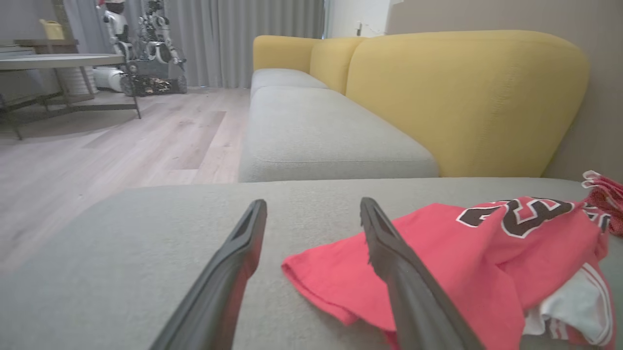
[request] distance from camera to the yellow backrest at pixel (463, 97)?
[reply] roughly 0.655 m
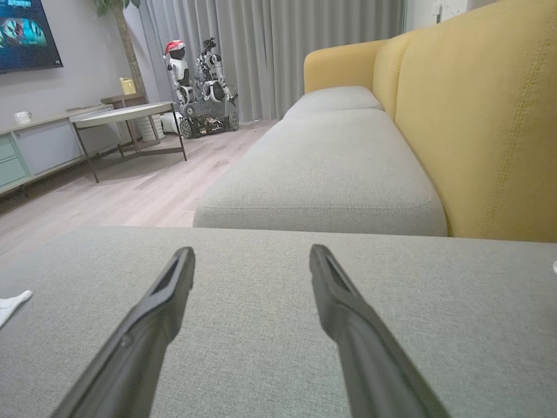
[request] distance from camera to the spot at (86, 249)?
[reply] roughly 0.459 m
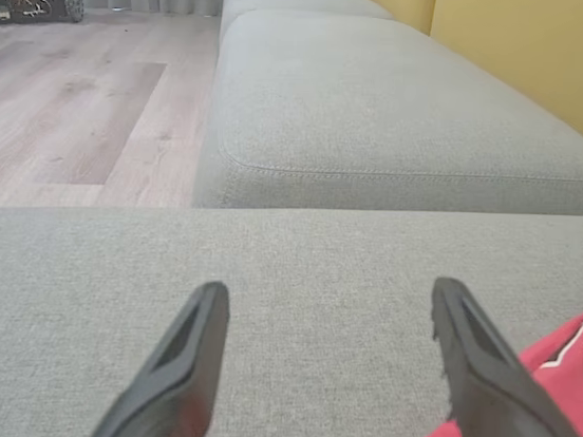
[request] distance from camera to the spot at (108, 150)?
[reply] roughly 1.441 m
